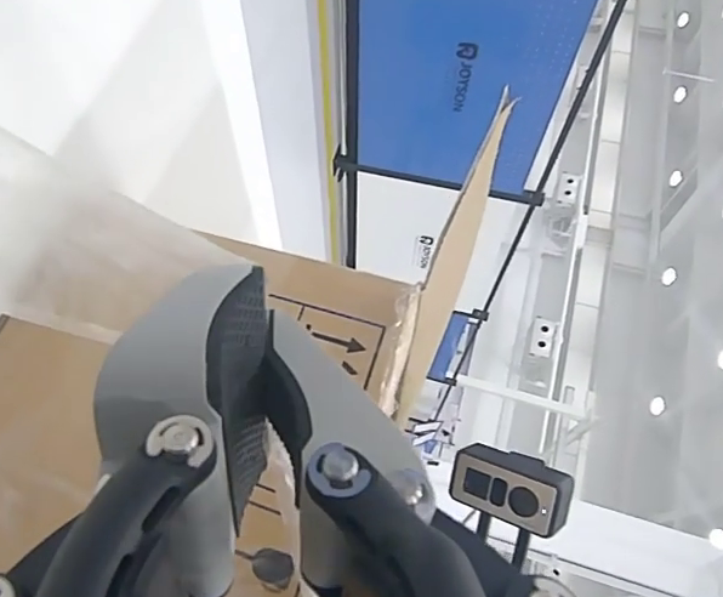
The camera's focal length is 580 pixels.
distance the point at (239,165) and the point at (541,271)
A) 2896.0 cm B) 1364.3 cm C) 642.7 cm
C) 642.7 cm
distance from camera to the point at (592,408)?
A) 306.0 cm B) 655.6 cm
B) 655.6 cm
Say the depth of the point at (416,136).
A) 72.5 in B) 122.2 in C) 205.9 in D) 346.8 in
B) 122.2 in
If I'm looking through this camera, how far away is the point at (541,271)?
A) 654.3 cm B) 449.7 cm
A) 654.3 cm
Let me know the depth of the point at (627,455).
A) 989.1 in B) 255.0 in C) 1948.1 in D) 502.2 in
B) 255.0 in
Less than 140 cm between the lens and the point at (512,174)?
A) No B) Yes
A) No
